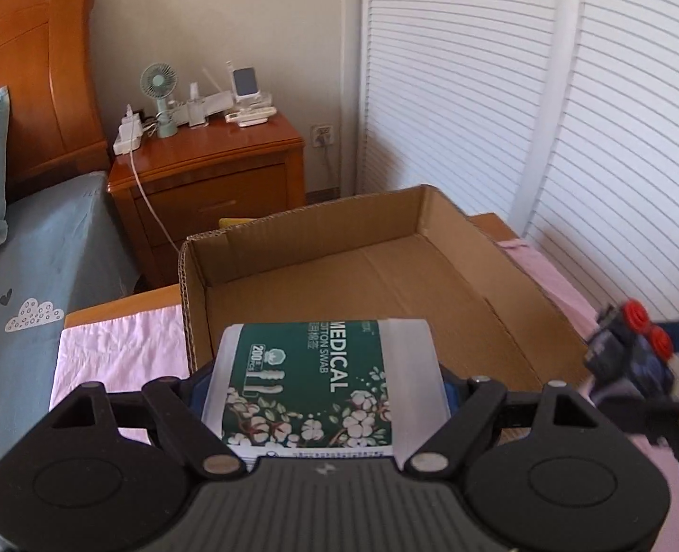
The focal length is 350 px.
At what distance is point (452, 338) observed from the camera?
0.928ft

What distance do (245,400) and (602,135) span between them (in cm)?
57.8

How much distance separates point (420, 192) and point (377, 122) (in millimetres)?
864

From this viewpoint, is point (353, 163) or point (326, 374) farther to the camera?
point (353, 163)

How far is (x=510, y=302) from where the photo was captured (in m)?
0.274

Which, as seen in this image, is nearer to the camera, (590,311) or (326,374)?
(326,374)

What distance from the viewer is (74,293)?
18.07 inches

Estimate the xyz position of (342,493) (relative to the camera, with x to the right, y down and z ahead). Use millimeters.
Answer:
(1, 37, 52)

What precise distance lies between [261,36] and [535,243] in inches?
38.06

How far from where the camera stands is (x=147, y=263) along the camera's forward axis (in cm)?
82.2

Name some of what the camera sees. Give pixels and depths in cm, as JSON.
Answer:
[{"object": "cotton swab box", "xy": [315, 384], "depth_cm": 10.6}, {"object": "open cardboard box", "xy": [424, 285], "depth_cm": 33.2}]

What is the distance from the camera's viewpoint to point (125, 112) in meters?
0.828

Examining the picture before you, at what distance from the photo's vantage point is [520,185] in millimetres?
589

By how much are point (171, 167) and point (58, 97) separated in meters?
0.412

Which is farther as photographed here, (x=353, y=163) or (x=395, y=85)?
(x=353, y=163)

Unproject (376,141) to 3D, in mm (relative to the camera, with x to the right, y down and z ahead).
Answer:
(130, -462, 1150)

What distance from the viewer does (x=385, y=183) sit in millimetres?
1186

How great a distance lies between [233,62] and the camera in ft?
3.009
